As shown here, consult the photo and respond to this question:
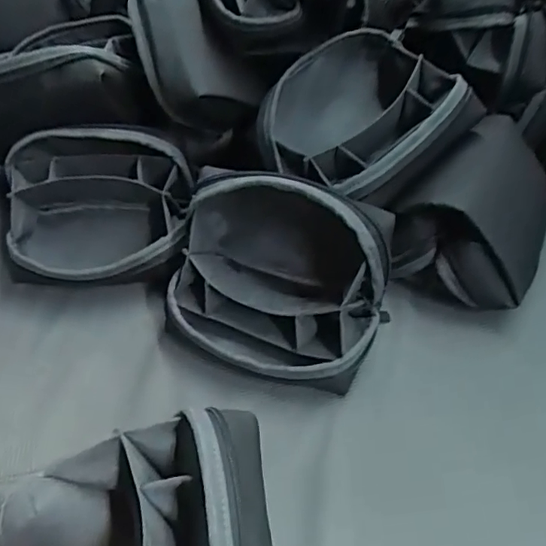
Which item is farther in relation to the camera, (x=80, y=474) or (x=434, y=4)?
(x=434, y=4)

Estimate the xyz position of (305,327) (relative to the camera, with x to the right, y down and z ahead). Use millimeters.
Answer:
(25, 42, 420)

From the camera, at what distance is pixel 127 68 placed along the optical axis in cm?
50.8

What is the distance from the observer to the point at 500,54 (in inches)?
20.21

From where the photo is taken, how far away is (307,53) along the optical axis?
475 millimetres

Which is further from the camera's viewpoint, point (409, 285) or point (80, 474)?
point (409, 285)

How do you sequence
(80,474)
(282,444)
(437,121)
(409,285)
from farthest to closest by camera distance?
(409,285) → (437,121) → (282,444) → (80,474)

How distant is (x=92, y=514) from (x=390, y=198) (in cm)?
30.4

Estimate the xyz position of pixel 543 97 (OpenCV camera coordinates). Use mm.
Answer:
(260, -169, 529)

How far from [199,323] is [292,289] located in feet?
0.26

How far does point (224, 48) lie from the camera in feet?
1.62

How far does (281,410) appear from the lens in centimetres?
41.0

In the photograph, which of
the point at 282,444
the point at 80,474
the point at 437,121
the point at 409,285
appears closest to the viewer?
the point at 80,474

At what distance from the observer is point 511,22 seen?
489 millimetres

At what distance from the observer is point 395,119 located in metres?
0.48

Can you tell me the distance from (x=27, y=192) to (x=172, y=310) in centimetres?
19.4

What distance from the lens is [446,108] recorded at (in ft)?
1.42

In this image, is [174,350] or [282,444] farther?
[174,350]

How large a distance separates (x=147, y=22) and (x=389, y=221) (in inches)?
11.33

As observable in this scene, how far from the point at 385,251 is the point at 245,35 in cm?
22.5

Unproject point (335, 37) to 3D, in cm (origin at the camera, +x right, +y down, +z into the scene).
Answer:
(5.5, -20.6, 48.0)

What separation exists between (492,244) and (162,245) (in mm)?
266

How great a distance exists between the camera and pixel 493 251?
0.40m
